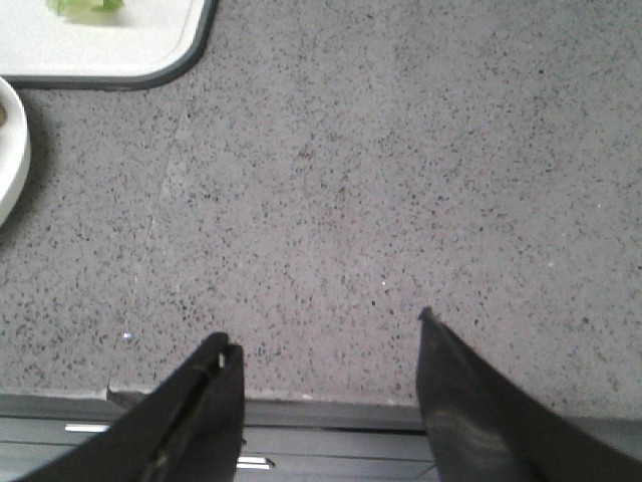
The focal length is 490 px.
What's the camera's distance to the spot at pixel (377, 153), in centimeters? 30.1 centimeters
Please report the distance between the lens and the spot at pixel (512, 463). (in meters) 0.064 meters
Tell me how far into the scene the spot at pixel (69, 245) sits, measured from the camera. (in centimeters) 27.9 centimeters
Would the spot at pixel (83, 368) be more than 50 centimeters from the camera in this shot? no
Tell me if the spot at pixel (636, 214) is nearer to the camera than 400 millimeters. yes
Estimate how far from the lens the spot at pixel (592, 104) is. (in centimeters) 31.1 centimeters
